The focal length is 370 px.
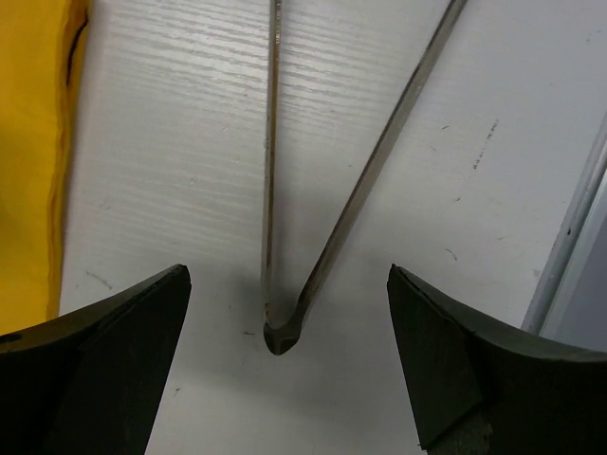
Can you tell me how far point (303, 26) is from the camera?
16.8cm

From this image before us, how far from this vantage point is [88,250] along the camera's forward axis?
0.627ft

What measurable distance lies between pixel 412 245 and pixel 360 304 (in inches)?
1.65

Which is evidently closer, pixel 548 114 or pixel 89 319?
pixel 89 319

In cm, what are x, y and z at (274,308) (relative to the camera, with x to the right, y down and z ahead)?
(-1.6, 4.1, 20.1)

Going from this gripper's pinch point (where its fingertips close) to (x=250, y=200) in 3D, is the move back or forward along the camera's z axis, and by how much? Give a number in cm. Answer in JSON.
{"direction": "forward", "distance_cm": 3.7}

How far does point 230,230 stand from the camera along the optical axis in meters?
0.190

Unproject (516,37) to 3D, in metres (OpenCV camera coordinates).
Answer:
(0.100, -0.092, 0.172)

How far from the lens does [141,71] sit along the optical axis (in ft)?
0.563

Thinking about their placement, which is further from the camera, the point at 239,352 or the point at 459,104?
the point at 239,352

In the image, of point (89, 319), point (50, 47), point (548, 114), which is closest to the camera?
point (89, 319)

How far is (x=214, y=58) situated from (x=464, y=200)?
14.0 centimetres

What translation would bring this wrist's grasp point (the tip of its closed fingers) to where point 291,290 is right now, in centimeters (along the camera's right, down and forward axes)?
(0.0, 1.4, 4.9)

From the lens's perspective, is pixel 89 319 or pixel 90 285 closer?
pixel 89 319

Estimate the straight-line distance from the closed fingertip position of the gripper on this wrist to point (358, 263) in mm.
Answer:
58

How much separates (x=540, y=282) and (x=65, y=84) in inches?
10.20

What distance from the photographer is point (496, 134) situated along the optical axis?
18.2 cm

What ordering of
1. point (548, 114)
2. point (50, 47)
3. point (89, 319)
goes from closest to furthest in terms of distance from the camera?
point (89, 319)
point (50, 47)
point (548, 114)

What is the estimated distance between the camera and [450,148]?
0.601ft

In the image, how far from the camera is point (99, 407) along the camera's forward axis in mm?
85

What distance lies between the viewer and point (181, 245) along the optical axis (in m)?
0.192

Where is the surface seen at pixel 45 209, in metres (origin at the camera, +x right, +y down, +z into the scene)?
(-0.126, -0.012, 0.180)

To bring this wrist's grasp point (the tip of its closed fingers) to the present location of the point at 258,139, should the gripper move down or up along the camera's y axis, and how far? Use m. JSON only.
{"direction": "up", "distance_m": 0.062}

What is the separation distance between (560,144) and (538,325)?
4.06 inches

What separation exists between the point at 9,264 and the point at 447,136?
0.229 metres

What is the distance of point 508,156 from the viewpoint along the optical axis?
0.607 ft

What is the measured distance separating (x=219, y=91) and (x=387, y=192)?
0.095 metres
